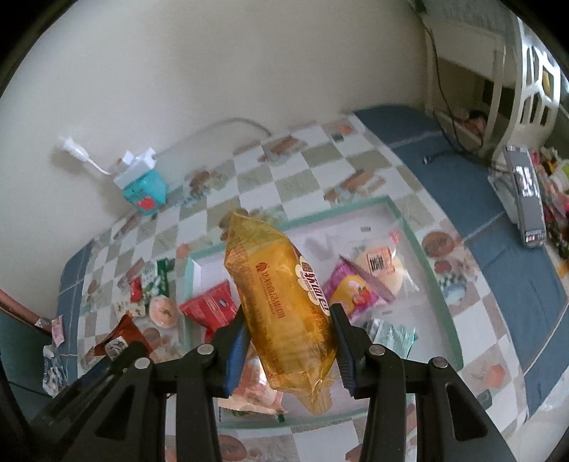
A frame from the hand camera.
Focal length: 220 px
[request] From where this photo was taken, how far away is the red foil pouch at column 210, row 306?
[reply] Roughly 9.3 in.
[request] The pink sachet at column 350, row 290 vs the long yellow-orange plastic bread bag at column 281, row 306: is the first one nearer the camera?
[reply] No.
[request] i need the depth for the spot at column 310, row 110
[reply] Roughly 16.7 in.
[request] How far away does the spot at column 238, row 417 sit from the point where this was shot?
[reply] Roughly 7.5 in.
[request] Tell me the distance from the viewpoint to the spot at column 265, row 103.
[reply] Roughly 15.2 in.
